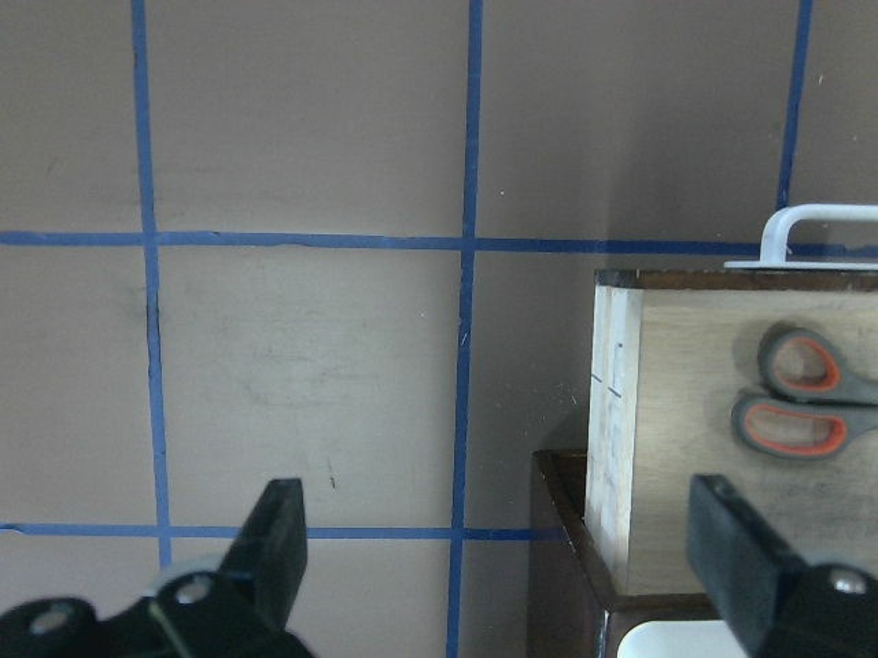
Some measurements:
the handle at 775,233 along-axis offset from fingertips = 8 inches
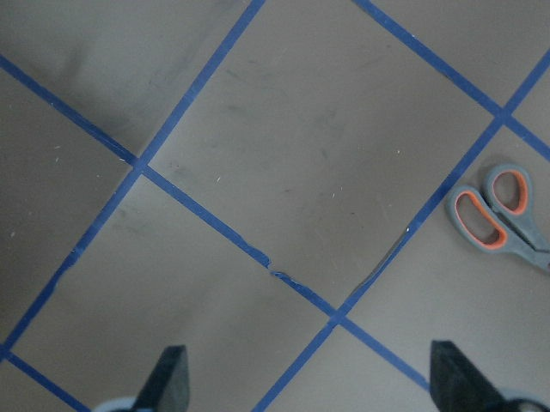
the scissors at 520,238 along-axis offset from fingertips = 8 inches
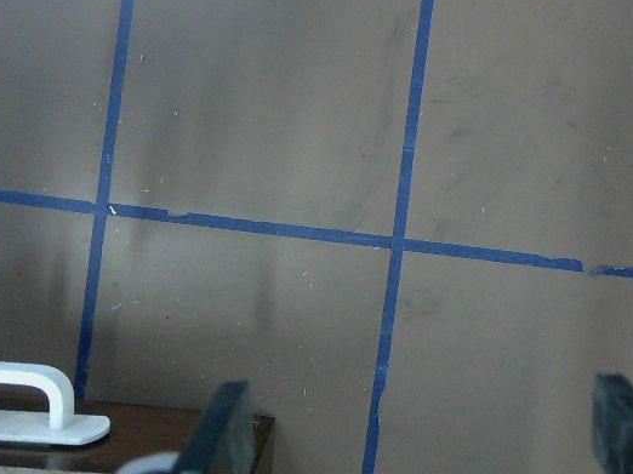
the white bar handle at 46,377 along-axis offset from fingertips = 6 inches
